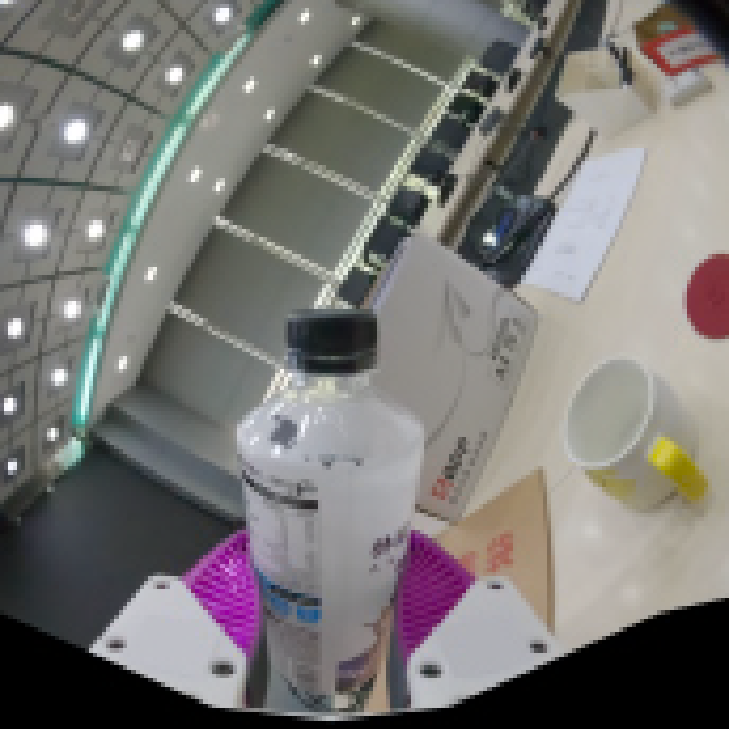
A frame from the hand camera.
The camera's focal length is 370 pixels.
point-to-point distance point (421, 158)–the floor located at (112, 506):
609.2 cm
the floor located at (112, 506) depth:
327.1 cm
farther target (the long white table located at (629, 273), point (383, 247)):
Point (383, 247)
distance between the long white table located at (629, 273) and point (557, 531):
29.3 cm
point (328, 519) distance from lens:
8.2 cm
viewer distance to point (459, 392):
44.2 cm
point (146, 307) → point (459, 392) length:
459.4 cm
point (273, 468) distance to camera:
8.1 cm
